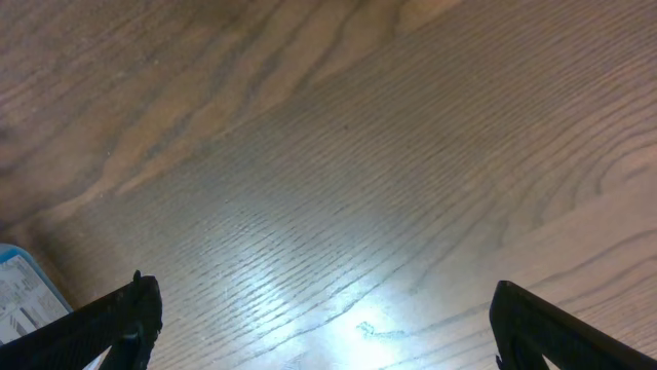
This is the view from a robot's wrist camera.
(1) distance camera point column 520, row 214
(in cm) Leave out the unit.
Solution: 25.1
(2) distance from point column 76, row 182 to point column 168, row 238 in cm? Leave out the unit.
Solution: 7.2
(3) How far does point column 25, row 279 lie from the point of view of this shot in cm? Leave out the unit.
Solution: 21.4
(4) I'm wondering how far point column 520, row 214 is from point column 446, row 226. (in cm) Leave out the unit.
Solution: 5.9
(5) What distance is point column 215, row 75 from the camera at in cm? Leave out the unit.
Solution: 21.7
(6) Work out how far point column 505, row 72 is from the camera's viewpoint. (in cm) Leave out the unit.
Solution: 22.9
